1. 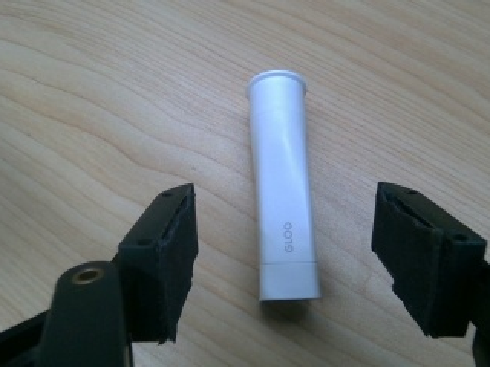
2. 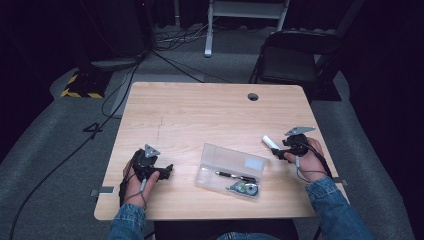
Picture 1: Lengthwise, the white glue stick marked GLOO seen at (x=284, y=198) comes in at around 89 mm.
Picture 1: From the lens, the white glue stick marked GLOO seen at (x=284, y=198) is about 121 mm away.
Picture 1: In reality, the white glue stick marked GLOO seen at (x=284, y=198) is 19 mm wide.
